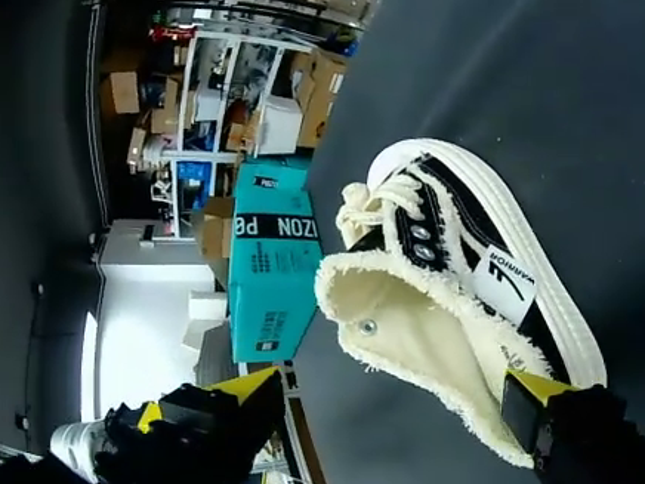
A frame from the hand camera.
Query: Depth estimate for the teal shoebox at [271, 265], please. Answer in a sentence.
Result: The estimated depth of the teal shoebox at [271, 265] from the camera is 48.7cm.
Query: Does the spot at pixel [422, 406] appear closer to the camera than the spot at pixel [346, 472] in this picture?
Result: yes
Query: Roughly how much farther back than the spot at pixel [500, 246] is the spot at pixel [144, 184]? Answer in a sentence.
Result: The camera's distance to the spot at pixel [144, 184] is greater than its distance to the spot at pixel [500, 246] by 319.0cm.
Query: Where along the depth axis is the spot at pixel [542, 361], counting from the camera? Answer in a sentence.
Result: Relative to the camera, the spot at pixel [542, 361] sits at a depth of 10.5cm.
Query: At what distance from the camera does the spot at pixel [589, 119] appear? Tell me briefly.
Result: The spot at pixel [589, 119] is at a depth of 12.1cm.
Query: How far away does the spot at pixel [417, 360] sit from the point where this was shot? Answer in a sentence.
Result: The range from the camera to the spot at pixel [417, 360] is 16.7cm.
